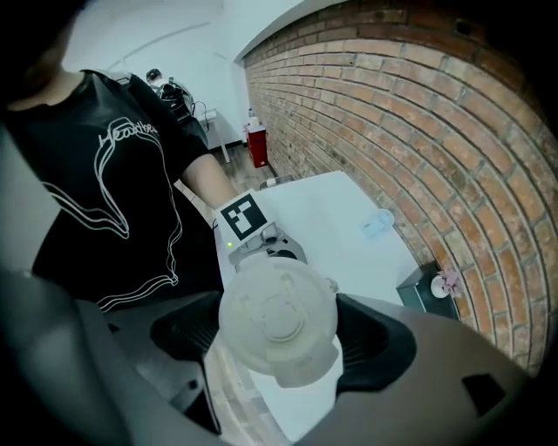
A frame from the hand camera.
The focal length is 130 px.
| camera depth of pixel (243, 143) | 214cm |
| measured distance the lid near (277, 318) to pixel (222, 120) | 256cm |
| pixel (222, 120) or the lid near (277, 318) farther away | pixel (222, 120) |
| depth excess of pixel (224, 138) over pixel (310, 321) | 188cm |
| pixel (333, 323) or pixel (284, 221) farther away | pixel (284, 221) |
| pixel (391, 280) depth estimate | 30cm |
